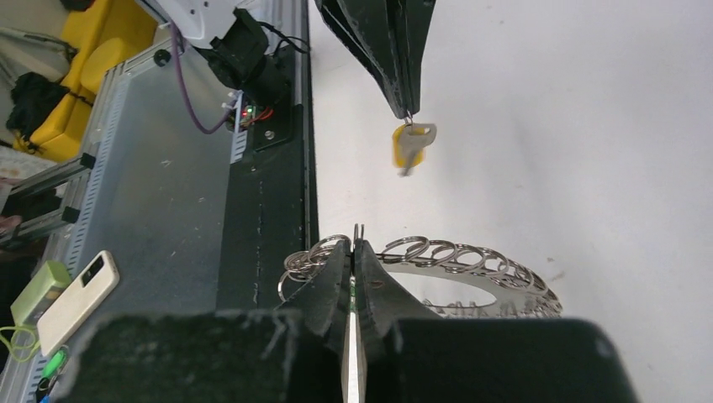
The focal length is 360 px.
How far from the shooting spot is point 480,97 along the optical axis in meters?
0.42

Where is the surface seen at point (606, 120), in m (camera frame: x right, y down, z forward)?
(0.243, -0.082, 0.350)

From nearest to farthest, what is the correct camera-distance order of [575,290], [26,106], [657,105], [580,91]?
[575,290] < [657,105] < [580,91] < [26,106]

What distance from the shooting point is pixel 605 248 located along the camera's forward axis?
30.9 centimetres

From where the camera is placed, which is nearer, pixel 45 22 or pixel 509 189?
pixel 509 189

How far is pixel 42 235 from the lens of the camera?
71.7 centimetres

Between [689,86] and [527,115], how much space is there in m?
0.14

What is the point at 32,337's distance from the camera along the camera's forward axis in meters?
0.60

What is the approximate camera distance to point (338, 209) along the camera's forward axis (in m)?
0.44

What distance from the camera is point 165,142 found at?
2.189ft

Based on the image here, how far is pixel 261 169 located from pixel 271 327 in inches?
20.26

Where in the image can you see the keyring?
[471, 262]

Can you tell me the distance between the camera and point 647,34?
0.37 meters

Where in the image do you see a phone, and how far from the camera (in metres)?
(80, 300), 0.572 metres

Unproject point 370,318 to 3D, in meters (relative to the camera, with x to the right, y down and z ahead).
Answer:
(0.003, 0.023, 0.073)

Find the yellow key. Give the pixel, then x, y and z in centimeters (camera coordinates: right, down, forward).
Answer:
[410, 144], at (3.5, -3.9, 23.5)

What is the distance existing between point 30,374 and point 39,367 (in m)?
0.02

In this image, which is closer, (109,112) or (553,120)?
(553,120)

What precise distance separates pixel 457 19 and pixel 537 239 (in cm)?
31.8

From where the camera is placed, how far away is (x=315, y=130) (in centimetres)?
51.2
